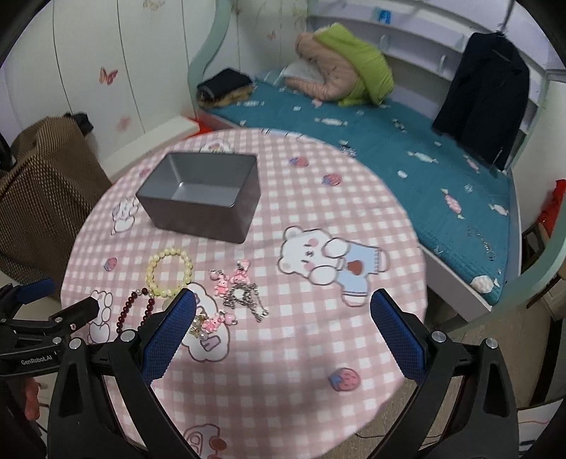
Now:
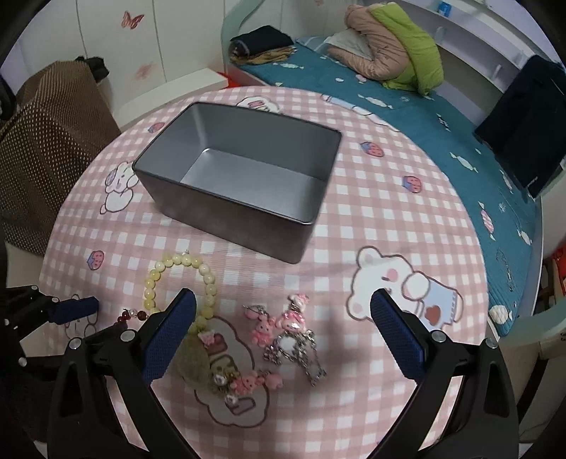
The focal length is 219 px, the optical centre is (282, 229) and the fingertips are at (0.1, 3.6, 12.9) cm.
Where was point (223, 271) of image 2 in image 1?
[196, 254]
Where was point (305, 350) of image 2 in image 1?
[250, 296]
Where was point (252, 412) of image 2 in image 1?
[218, 347]
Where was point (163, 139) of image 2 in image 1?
[152, 179]
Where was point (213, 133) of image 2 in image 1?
[184, 172]
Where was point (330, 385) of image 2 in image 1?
[273, 322]
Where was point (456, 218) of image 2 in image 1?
[376, 196]
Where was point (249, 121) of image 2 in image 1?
[205, 161]
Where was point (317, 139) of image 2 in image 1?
[245, 163]
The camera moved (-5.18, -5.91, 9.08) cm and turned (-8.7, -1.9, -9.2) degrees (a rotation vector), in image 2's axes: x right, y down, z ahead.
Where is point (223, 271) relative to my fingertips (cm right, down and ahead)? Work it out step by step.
Match in image 1: (196, 254)
Lens distortion: small
With the camera's turn undone = (196, 254) rotated by (8.7, 1.9, 9.2) degrees = (204, 207)
Shift in y = 207 - 271 = -64 px
Pixels from centre = 207 - 229 = -22 px
Depth = (focal length * move down - pixels from centre * move ahead) / shift = (219 * (-5.91) - (-22) * 9.08) / (-64) = (-1294.29 - (-199.76)) / (-64) = -1094.53 / (-64) = 17.1 cm
Right of the camera ~ -4.8 cm
Down from the camera ~ 3.4 cm
From the fingertips = (right, down, depth) - fingertips = (-4.8, 3.4, 17.1) - (0.1, 3.6, 12.9) = (-4.9, -0.2, 4.2) cm
Between the fingers? no
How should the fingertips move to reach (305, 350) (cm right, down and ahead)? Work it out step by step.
Match in image 1: (250, 296)
Lens distortion: too large to triangulate
Depth ~ 14.6 cm
Right of the camera ~ 1.7 cm
Down from the camera ~ 9.1 cm
From the fingertips = (right, down, depth) - fingertips = (1.7, 9.1, 14.6) - (0.1, 3.6, 12.9) = (1.6, 5.5, 1.7) cm
Between the fingers? no
